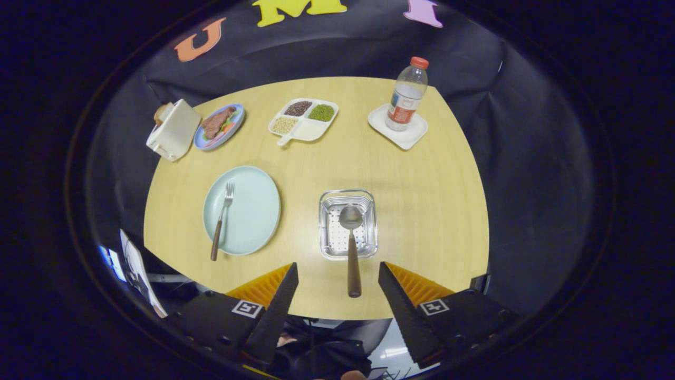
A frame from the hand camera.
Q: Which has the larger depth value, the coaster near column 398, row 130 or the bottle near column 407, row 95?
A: The coaster is farther.
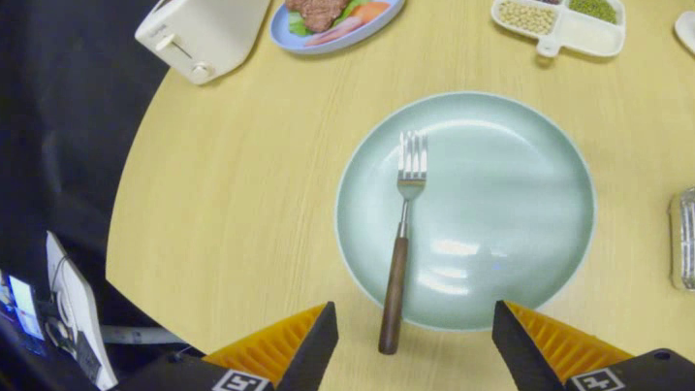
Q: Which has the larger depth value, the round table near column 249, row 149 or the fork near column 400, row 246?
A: The round table is farther.
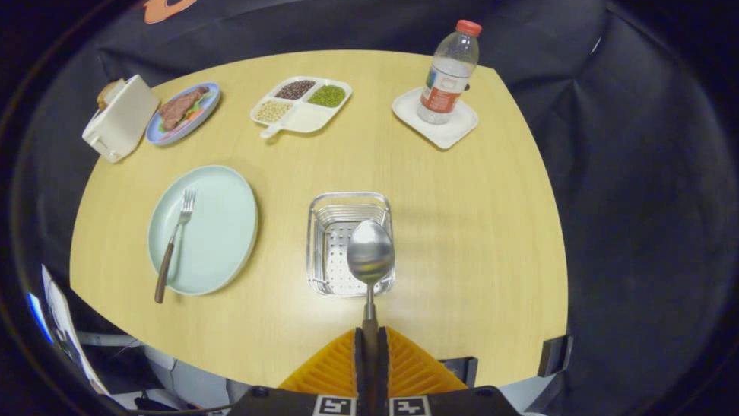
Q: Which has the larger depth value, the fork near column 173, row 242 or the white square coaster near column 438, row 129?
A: The white square coaster is farther.
